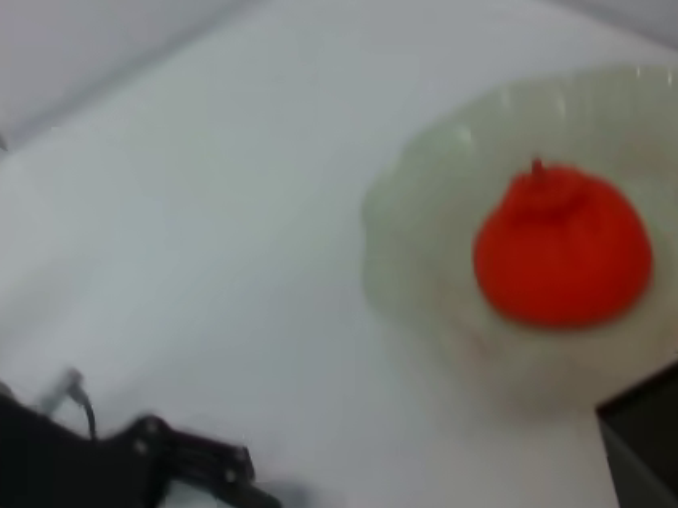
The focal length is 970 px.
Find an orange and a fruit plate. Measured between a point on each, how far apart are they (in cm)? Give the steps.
Orange: pixel (558, 251), depth ≈ 47.1 cm
Fruit plate: pixel (429, 217), depth ≈ 54.6 cm
Difference across the image ≈ 5.3 cm
Depth difference = 54.6 - 47.1 = 7.5 cm
Straight-line distance = √(difference across the image² + depth difference²) = √(5.3² + 7.5²) = 9.2 cm
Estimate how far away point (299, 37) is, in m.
0.811
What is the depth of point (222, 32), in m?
0.865
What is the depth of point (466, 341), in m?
0.514
